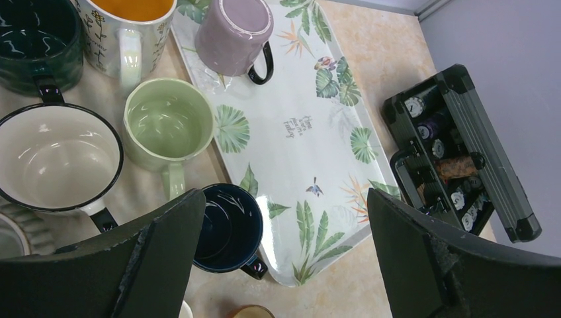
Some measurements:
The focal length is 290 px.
Distance from the claw tips to the lilac mug seen at (234, 32) is estimated at 10.5 inches.
Distance from the claw tips to the navy mug seen at (230, 235) is estimated at 7.9 inches.
Distance from the claw tips to the white mug seen at (125, 42) is estimated at 8.8 inches.
Distance from the claw tips to the green mug seen at (168, 118) is estimated at 10.5 inches.
